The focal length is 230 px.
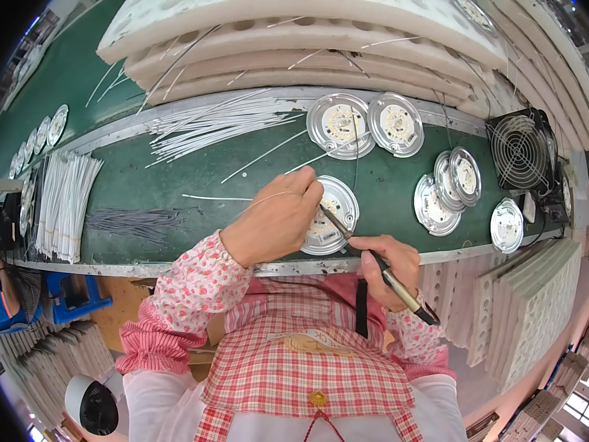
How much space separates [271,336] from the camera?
0.900ft

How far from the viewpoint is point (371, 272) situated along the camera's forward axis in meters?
0.232

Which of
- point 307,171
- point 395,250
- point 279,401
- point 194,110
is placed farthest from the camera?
point 194,110

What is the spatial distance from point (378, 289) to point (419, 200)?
0.168 metres

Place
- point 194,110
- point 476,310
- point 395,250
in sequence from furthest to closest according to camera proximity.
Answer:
point 476,310
point 194,110
point 395,250

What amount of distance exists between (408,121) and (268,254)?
0.967ft

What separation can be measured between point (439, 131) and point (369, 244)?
26.7cm

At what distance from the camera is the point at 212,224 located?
307mm

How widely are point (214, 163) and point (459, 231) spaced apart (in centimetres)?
41.7

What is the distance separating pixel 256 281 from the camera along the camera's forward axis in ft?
1.375

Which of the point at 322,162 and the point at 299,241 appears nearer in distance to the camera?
the point at 299,241

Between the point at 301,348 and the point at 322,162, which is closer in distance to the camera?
the point at 301,348

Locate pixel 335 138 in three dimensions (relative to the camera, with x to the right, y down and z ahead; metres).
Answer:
(0.057, -0.118, 0.303)

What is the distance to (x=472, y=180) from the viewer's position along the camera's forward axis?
0.315 meters

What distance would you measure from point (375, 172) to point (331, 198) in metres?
0.080

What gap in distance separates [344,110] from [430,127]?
0.160 metres

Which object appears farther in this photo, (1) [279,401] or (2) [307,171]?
(2) [307,171]

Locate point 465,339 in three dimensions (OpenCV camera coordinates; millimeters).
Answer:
(615, 428, 559)

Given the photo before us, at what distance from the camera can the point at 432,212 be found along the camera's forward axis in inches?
12.50

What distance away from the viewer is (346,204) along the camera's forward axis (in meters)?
0.308

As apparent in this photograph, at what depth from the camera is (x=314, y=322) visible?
33.4 cm

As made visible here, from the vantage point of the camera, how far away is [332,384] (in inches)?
7.42

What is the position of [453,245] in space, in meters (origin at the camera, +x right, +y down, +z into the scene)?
(0.283, 0.042, 0.329)
